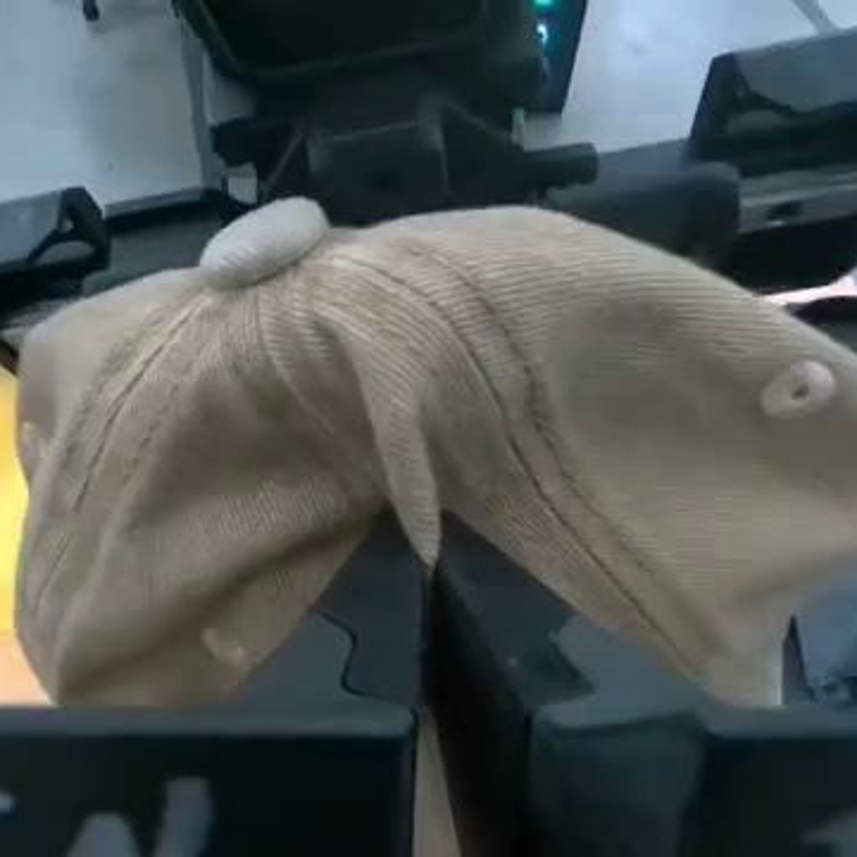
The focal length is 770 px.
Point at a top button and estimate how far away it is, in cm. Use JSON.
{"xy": [272, 236], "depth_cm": 11.5}
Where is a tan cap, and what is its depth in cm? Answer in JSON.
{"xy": [479, 365], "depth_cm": 10.6}
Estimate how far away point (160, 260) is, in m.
0.157
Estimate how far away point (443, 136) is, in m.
0.155
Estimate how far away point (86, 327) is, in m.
0.126
